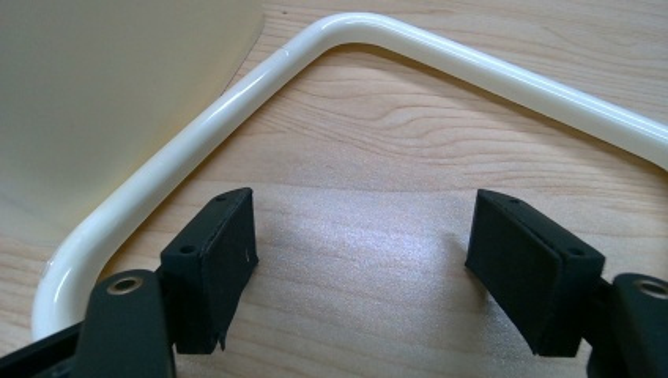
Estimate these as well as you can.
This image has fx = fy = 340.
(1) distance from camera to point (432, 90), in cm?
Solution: The depth is 14.2 centimetres.
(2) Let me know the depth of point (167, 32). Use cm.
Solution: Maybe 11.2 centimetres.
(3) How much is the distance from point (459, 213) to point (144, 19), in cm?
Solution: About 11.5 centimetres apart.
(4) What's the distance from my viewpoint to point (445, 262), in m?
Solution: Estimated at 0.105 metres.
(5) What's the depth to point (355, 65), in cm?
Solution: Somewhere near 14.9 centimetres.
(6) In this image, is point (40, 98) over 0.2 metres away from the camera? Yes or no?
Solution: no
